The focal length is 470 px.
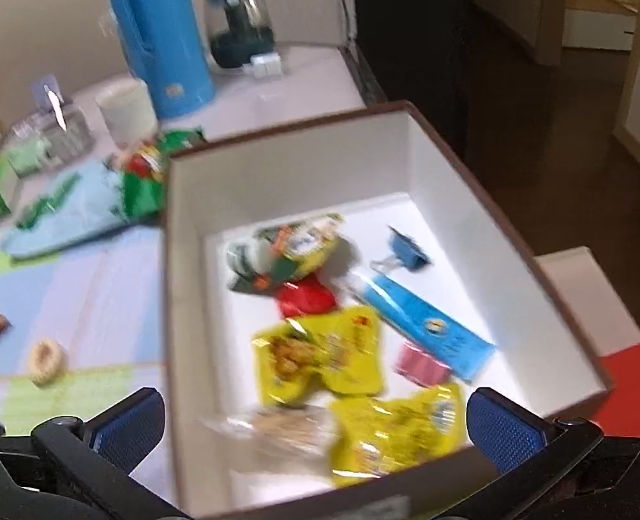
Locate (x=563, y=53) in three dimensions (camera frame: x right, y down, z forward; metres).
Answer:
(1.564, -1.340, 2.583)

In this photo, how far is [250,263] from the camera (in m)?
0.44

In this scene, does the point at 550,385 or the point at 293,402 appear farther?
the point at 293,402

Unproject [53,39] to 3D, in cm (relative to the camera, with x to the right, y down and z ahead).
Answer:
(-80.8, -68.6, 118.5)

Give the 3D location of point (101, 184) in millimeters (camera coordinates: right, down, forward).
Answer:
(-264, -94, 530)

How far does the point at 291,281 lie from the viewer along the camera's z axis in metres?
0.43

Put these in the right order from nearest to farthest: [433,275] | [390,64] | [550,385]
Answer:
[550,385] → [433,275] → [390,64]

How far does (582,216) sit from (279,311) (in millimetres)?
1513

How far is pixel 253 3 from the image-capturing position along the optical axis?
772 mm

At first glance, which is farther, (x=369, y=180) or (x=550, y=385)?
(x=369, y=180)

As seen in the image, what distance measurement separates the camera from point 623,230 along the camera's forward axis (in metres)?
1.49

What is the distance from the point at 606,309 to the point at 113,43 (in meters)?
1.49

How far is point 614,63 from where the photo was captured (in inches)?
97.09

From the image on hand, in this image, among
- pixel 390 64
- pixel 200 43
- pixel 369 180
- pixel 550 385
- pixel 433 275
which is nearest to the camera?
pixel 550 385

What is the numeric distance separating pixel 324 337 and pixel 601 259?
137.5cm

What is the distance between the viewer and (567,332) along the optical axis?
0.26 meters

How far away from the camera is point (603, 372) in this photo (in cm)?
23.1

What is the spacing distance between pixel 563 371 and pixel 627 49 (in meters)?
3.40

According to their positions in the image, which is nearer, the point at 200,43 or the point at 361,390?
the point at 361,390

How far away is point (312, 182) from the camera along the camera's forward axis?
496 mm

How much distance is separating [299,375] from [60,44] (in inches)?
54.11

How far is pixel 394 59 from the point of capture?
1.06 metres

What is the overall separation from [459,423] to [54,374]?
1.196 ft
